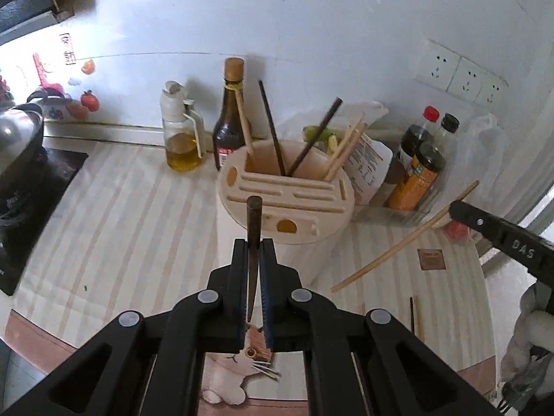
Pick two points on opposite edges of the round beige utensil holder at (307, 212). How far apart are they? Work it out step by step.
Actual span ≈ 12.8 cm
Edges: (217, 195), (346, 225)
Apparent span = √((346 − 217)² + (225 − 195)²) = 132 px
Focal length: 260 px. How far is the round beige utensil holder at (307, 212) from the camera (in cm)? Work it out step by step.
Distance from the camera = focal length × actual span ÷ apparent span = 260 × 12.8 ÷ 132 = 25.2 cm
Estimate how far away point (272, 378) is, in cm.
27.8
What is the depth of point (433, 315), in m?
0.33
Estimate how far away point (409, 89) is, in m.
0.40
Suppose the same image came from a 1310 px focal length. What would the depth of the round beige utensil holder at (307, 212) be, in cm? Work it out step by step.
Distance from the camera = focal length × actual span ÷ apparent span = 1310 × 12.8 ÷ 132 = 127.0 cm
